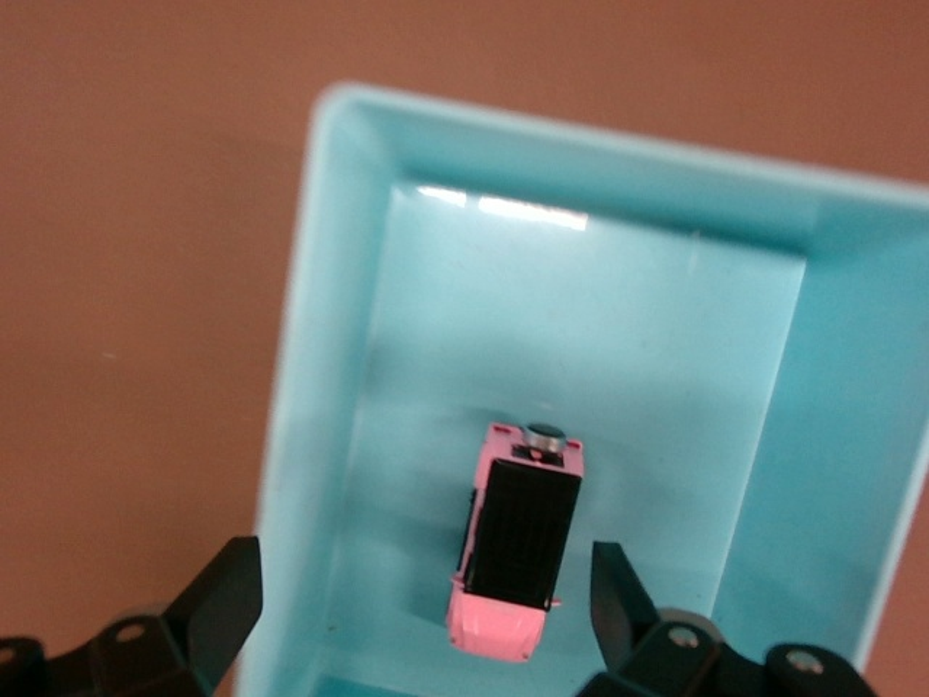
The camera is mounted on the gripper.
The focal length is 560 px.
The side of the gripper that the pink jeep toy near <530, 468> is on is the right.
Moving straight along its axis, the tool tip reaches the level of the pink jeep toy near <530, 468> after 10 cm.
